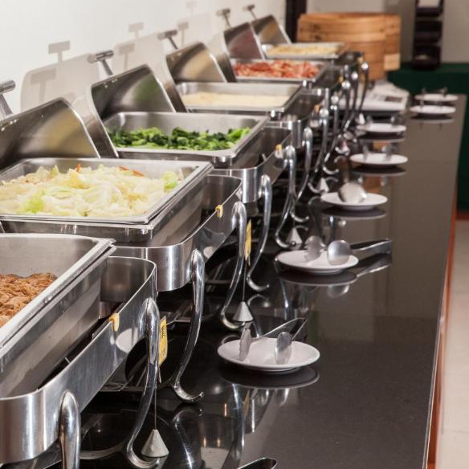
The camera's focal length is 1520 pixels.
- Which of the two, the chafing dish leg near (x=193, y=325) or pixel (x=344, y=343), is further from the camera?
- pixel (x=344, y=343)
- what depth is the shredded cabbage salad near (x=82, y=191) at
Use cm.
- 245 cm
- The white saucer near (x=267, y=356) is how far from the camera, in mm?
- 2453 mm
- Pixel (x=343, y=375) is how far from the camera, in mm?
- 2435 mm
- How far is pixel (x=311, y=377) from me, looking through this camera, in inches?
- 95 in
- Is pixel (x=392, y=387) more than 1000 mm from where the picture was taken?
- yep
